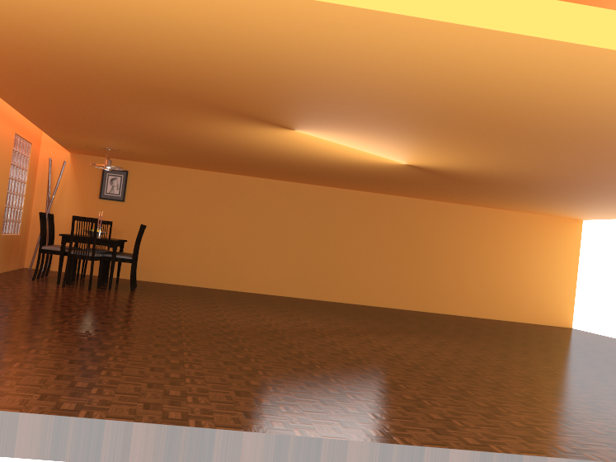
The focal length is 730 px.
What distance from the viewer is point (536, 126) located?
4894mm

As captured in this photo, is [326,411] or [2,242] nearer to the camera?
[326,411]

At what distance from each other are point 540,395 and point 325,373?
1.36 m

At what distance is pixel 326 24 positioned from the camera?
125 inches

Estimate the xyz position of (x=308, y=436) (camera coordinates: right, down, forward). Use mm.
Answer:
(2, 805, 2896)

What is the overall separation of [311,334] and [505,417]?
278cm

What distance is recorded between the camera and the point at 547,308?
1170 centimetres

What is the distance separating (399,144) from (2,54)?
3.27m

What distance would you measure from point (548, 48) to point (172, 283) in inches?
322

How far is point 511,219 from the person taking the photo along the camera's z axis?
11601 millimetres

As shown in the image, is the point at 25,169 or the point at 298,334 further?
the point at 25,169

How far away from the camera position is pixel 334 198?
11091 mm

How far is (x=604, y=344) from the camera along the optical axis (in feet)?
30.5

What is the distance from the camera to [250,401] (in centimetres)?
339

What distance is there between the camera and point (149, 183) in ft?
34.7

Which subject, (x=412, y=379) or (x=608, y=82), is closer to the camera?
(x=608, y=82)

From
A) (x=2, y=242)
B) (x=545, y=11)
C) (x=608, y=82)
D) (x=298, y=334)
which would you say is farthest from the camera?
(x=2, y=242)

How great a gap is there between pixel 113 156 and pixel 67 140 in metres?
1.32

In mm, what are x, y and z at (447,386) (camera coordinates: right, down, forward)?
(848, 948, 4528)

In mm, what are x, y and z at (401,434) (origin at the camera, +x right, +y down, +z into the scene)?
(392, 857, 3125)

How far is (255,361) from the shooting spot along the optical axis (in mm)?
4542

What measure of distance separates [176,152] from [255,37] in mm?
5433

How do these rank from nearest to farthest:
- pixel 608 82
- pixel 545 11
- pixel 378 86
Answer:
pixel 545 11, pixel 608 82, pixel 378 86
